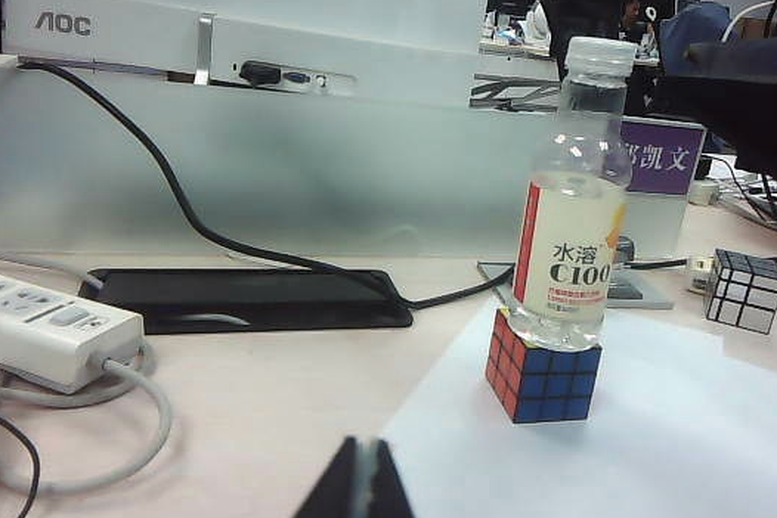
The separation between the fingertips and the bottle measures 13 in.
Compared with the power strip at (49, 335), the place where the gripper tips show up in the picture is lower.
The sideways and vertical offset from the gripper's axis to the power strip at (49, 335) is 9 in to the left and 8 in down.
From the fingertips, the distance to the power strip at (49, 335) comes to 15 in.
